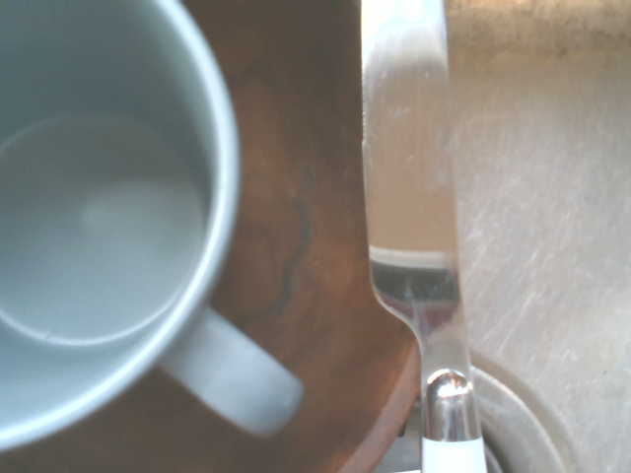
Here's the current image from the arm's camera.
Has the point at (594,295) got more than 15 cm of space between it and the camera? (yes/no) Yes.
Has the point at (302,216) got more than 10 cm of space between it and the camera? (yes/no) Yes.
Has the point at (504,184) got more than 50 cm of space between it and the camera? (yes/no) No.
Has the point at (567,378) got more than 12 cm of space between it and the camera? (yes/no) Yes.
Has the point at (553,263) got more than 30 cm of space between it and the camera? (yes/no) No.
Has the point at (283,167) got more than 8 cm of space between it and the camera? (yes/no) Yes.
